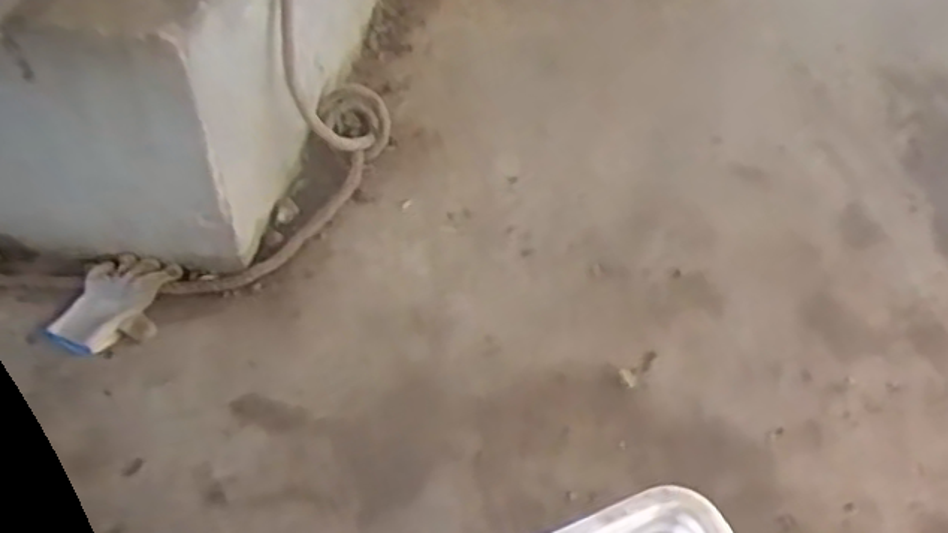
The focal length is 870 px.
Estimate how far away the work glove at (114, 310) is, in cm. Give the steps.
Opposite edges: (154, 258), (83, 355)
True span ≈ 16.2 cm
Span in the image = sqrt((154 - 83)^2 + (355 - 258)^2) = 120 px
Distance = focal length * true span / span in the image = 870 * 16.2 / 120 = 117.5 cm
